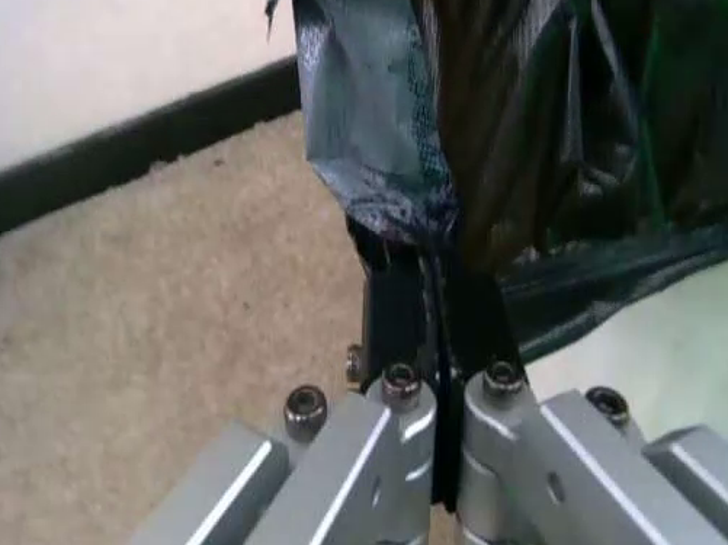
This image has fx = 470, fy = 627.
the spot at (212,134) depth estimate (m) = 0.544
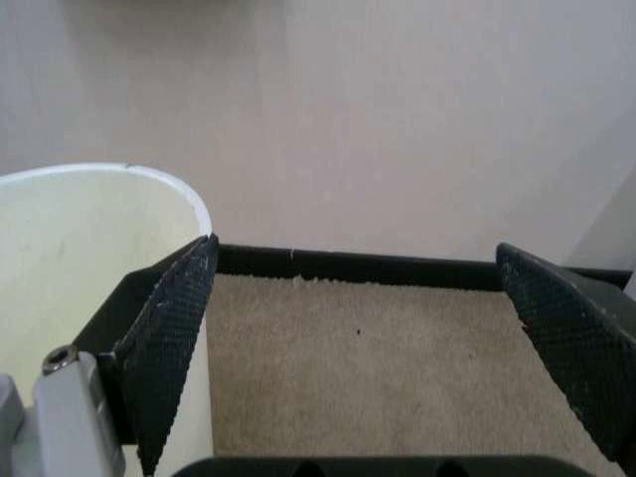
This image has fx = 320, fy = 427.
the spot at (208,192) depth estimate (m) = 0.607
